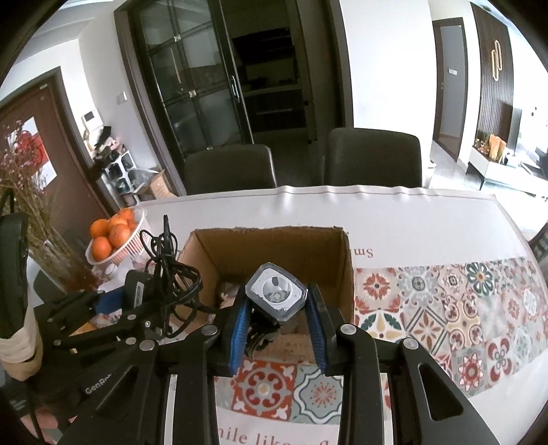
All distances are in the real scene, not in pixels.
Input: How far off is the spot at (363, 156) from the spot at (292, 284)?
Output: 28.8 inches.
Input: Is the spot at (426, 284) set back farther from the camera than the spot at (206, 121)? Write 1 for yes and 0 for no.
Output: 0
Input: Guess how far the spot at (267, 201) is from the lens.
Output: 23.9 inches.
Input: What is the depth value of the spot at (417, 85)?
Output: 33.1 inches.
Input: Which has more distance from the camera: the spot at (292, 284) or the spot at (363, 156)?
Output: The spot at (363, 156).
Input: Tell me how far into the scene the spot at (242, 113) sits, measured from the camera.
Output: 51.5 inches.
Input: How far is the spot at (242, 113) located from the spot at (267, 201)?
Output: 41.9 inches.
